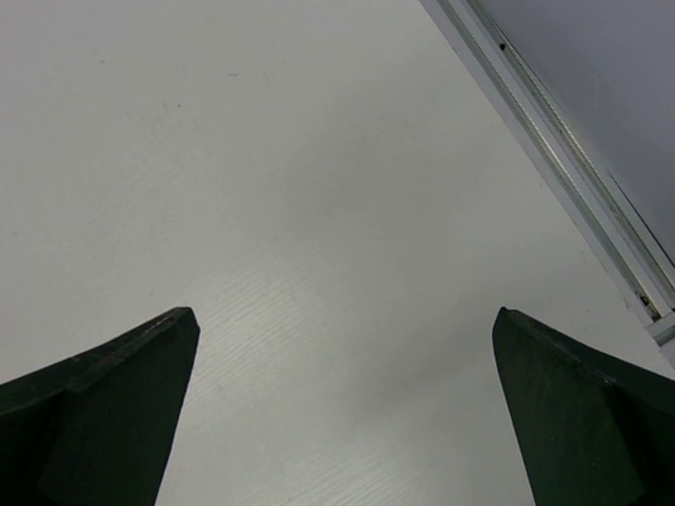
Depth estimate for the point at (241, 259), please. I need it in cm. I'd say 41.3cm.
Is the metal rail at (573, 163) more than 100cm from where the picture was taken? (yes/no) No
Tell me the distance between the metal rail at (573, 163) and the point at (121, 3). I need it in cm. Roughly 43.9cm.
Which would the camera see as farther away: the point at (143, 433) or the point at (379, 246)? That's the point at (379, 246).
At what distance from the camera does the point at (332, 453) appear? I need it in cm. Maybe 38.7cm.
